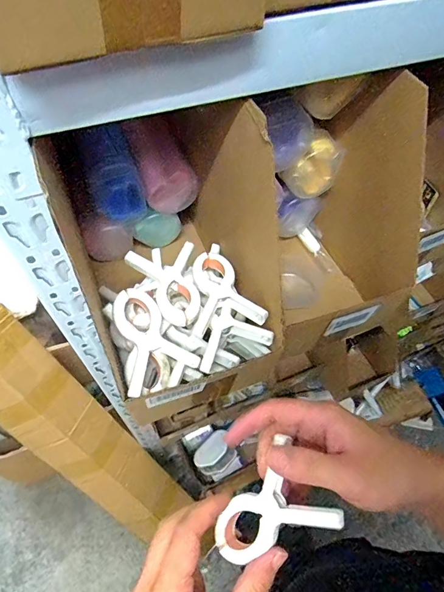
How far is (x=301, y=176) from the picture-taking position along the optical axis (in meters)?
0.45

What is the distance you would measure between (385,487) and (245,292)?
0.22m

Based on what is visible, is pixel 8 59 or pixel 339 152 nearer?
pixel 8 59

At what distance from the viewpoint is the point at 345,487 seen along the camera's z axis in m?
0.25

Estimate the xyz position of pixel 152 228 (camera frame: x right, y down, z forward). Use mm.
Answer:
(-88, -87, 493)

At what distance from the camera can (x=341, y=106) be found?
37.8 centimetres

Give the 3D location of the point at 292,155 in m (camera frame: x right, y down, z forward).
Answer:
(0.077, -0.152, 0.419)

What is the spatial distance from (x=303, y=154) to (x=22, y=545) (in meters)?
1.48

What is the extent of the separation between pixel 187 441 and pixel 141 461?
0.744 feet

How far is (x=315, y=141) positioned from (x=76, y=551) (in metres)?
1.44

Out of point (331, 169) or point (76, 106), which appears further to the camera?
point (331, 169)

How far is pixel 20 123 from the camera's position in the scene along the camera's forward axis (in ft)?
0.79

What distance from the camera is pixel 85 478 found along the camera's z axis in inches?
36.76

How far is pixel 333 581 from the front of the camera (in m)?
0.35

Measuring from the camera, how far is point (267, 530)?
0.27 meters

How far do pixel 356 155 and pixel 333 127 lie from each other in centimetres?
4.1

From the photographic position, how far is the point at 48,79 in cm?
23.5

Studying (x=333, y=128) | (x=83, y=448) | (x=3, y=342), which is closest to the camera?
(x=333, y=128)

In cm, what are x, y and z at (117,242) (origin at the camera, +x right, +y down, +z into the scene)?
(-13.3, -6.8, 49.0)

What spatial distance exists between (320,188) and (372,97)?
0.401ft

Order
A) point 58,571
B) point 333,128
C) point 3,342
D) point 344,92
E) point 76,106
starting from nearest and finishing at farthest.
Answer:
point 76,106
point 344,92
point 333,128
point 3,342
point 58,571

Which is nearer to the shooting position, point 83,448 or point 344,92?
point 344,92

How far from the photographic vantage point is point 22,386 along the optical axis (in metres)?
0.80
